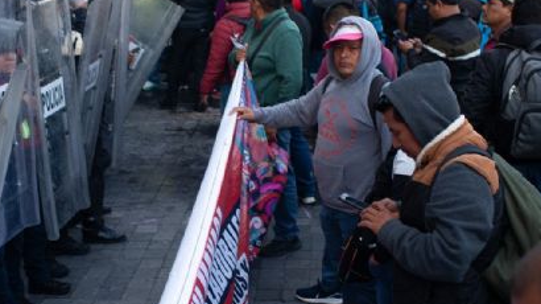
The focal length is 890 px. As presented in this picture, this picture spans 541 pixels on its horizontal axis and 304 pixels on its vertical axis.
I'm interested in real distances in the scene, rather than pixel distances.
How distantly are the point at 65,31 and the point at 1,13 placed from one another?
85 cm

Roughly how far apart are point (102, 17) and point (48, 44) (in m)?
1.02

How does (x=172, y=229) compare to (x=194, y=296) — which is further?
(x=172, y=229)

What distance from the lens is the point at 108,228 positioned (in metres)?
6.74

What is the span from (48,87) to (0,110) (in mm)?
1325

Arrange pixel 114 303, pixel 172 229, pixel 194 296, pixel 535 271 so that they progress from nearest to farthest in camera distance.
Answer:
pixel 535 271
pixel 194 296
pixel 114 303
pixel 172 229

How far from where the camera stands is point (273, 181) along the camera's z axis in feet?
18.0

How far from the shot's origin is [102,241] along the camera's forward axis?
21.6 feet

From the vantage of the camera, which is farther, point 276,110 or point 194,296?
point 276,110

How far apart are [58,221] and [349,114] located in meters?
2.22

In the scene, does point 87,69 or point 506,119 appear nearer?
point 506,119

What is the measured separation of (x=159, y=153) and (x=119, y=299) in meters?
3.46

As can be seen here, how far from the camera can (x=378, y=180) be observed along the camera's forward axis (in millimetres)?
3847

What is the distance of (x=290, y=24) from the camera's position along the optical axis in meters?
6.02

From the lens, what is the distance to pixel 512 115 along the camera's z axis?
4.65 meters

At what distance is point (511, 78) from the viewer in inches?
183

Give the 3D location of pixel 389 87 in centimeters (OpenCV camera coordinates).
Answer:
(40, -22, 305)

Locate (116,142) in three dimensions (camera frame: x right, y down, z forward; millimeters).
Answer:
(-1161, -75, 6677)

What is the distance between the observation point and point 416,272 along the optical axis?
287 centimetres

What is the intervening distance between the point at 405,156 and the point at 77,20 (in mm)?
4046

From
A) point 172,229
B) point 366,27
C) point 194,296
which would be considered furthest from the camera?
point 172,229

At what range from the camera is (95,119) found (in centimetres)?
632

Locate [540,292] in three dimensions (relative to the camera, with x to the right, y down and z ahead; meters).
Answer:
(0.44, 0.23, 1.47)
